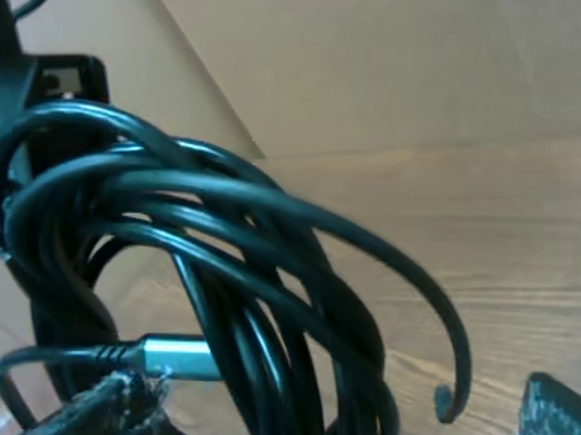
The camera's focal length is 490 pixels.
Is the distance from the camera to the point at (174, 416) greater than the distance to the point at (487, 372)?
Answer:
Yes.
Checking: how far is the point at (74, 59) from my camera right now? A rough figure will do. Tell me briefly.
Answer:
Maybe 194 mm.
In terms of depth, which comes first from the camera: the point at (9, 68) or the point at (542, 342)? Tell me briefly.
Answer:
The point at (9, 68), by the look of it.
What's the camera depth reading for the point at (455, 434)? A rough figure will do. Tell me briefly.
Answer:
About 412 mm from the camera.
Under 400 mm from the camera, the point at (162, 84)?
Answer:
No.
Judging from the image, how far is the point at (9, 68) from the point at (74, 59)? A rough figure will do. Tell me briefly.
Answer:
About 38 mm.
